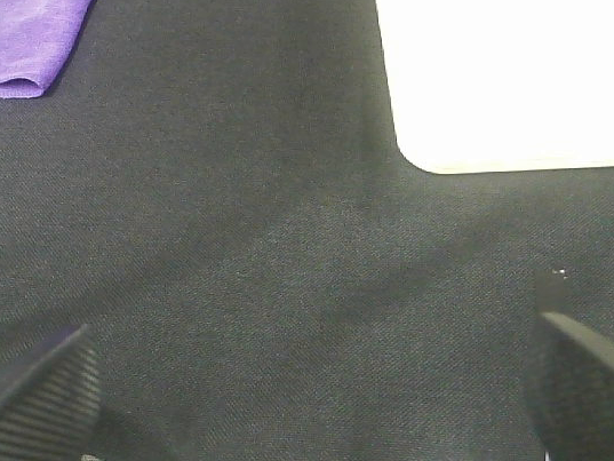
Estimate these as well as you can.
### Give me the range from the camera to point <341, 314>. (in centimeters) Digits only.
35.7

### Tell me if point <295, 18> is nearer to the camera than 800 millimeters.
Yep

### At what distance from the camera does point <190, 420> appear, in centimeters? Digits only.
32.5

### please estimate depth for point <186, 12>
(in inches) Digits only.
19.9

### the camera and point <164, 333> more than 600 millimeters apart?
Nope

